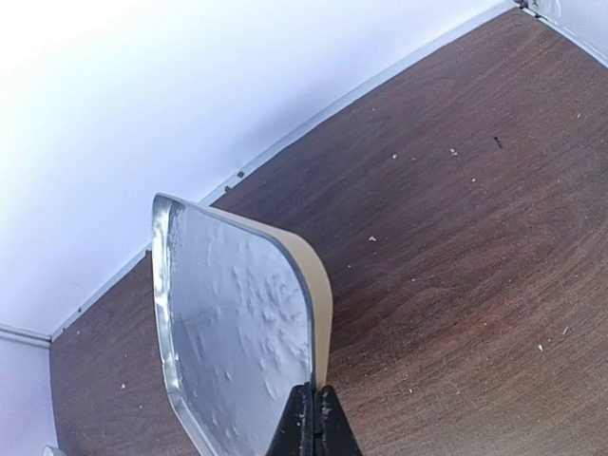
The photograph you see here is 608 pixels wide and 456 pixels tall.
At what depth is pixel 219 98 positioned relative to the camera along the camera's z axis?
0.33 meters

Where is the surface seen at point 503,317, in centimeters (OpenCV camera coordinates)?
(14.9, 7.0, 20.8)

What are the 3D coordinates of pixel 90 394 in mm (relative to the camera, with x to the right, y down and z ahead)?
(-383, 297, 422)

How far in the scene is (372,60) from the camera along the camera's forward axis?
34.8cm

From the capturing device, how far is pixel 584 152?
21.0 centimetres

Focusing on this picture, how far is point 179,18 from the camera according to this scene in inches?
9.61

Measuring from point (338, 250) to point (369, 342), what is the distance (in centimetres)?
9.0

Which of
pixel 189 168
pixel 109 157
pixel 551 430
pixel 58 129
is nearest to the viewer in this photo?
pixel 551 430

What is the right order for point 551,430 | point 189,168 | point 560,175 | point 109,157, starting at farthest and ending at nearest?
1. point 189,168
2. point 109,157
3. point 560,175
4. point 551,430

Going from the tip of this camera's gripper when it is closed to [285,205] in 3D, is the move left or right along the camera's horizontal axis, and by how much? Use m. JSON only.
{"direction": "left", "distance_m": 0.027}

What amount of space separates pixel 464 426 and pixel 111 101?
1.450 ft

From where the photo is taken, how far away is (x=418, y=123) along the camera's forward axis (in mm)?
307

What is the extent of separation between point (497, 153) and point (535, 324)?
0.501 feet

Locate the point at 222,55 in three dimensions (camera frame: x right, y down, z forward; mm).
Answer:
(-88, -174, 292)

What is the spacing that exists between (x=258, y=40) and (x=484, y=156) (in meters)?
0.25

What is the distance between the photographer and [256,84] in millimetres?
332

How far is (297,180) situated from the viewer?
1.169 ft

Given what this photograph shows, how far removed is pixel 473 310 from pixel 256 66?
31.2 centimetres

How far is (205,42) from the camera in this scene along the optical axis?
0.898 feet

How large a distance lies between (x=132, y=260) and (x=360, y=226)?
0.39 m

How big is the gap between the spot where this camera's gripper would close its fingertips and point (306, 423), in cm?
2.3

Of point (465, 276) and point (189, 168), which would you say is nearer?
point (465, 276)

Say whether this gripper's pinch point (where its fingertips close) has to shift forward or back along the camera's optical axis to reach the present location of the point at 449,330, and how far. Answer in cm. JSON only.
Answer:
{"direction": "forward", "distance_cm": 13.4}

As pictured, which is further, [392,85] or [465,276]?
[392,85]

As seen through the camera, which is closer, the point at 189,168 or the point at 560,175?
the point at 560,175

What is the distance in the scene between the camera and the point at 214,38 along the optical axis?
274 millimetres

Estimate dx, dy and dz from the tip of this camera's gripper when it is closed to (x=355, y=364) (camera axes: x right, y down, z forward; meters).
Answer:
(0.038, 0.062, 0.160)
